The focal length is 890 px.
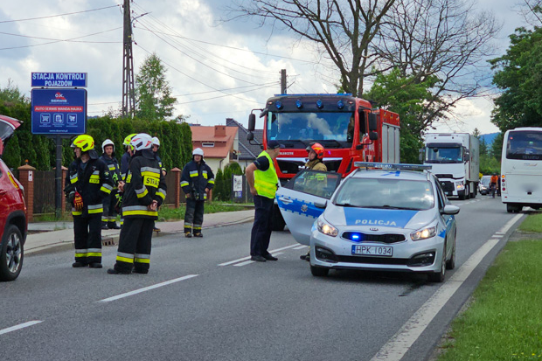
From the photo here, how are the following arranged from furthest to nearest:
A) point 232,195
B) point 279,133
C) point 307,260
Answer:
1. point 232,195
2. point 279,133
3. point 307,260

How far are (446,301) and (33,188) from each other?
16.1 meters

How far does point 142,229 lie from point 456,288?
4258 millimetres

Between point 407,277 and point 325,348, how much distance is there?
5.41m

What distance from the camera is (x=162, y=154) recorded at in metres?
33.7

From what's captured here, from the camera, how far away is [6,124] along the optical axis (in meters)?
17.2

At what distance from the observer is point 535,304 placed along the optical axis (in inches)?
364

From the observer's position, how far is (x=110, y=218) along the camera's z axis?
19.9 m

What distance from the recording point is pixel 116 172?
17.7 m

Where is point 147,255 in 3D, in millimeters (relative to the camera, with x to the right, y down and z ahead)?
(-1712, 1040, 12292)

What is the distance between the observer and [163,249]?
1665 cm

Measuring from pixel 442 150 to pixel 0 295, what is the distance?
4120 centimetres

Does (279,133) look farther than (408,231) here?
Yes

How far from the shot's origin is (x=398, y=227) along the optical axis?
37.8ft

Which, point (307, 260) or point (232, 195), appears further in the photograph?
point (232, 195)

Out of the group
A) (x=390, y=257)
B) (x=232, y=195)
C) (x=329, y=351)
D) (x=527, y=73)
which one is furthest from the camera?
(x=527, y=73)

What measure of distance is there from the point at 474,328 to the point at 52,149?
20420mm

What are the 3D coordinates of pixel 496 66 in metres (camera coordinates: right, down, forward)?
(16.92, -8.51, 66.41)

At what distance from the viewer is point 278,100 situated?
74.5 ft

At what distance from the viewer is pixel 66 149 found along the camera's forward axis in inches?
1059

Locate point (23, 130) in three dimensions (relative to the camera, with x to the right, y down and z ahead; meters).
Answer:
(-7.05, -1.42, 25.16)

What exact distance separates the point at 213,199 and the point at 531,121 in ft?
75.6

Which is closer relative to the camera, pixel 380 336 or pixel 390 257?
pixel 380 336
